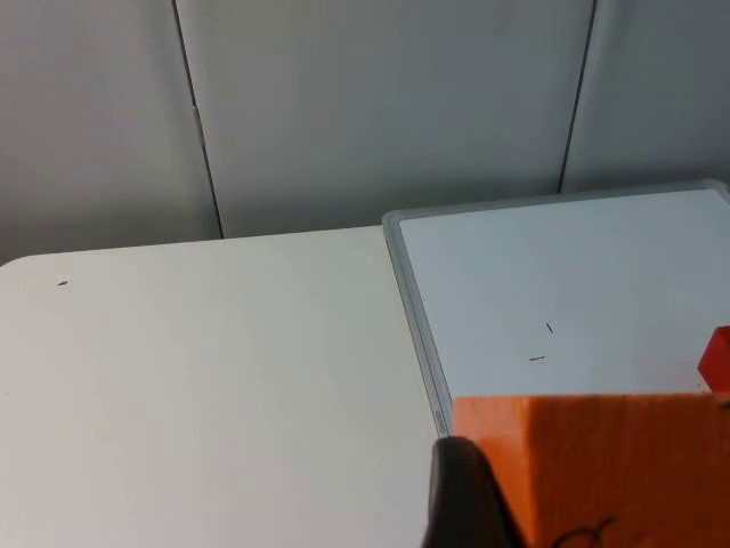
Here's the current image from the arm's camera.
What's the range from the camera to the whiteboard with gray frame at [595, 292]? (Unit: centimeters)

About 67.8 cm from the camera.

